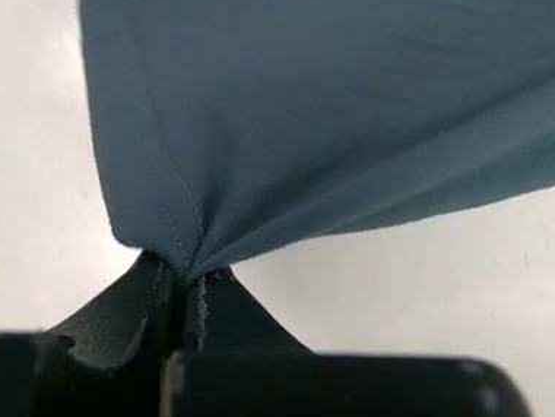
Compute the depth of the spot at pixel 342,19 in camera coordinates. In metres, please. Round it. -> The spot at pixel 342,19 sits about 0.34 m away.
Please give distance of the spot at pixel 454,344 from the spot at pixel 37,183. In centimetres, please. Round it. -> 31 cm
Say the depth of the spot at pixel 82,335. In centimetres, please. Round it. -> About 8 cm from the camera.
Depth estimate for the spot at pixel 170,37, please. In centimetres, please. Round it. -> Roughly 34 cm.
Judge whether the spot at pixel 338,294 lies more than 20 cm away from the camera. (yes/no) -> yes
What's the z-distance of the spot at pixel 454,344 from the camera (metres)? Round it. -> Maybe 0.43 m.
